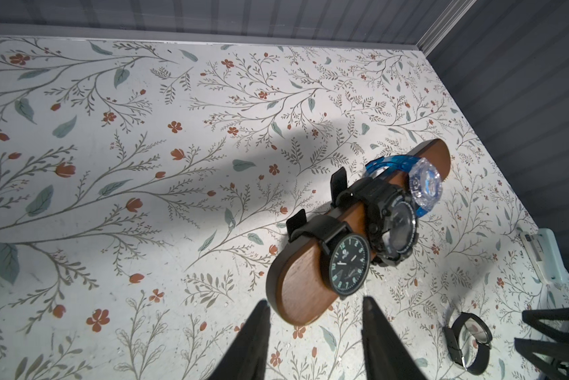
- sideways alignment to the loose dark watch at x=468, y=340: right by 24.9cm
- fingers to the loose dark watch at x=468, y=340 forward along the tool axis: 15.0cm
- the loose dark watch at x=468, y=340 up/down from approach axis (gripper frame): down by 28.2cm
